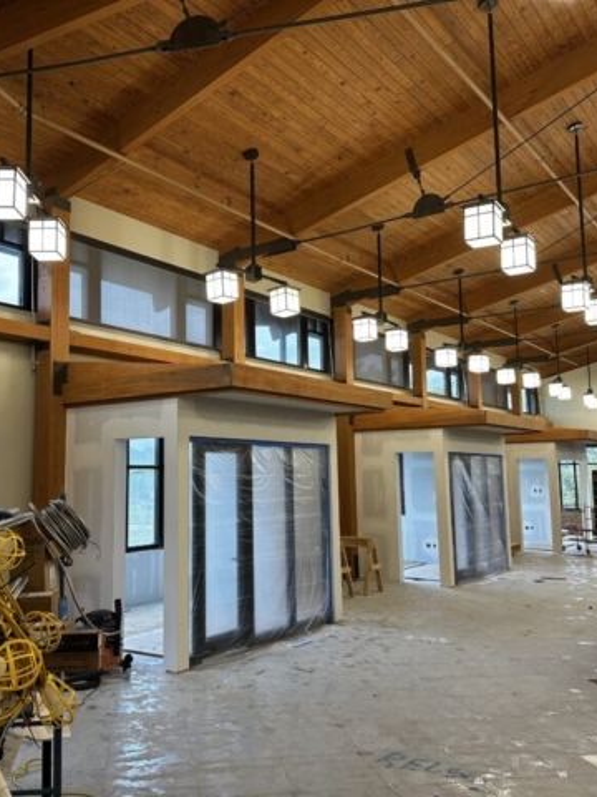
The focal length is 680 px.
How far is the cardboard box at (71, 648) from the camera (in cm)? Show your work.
Edge pixels: (45, 654), (101, 654)
Actual span ≈ 24.3 cm
Span in pixels = 101 - 45 = 56 px
Depth = focal length · actual span / span in pixels = 680 · 24.3 / 56 = 295.1 cm
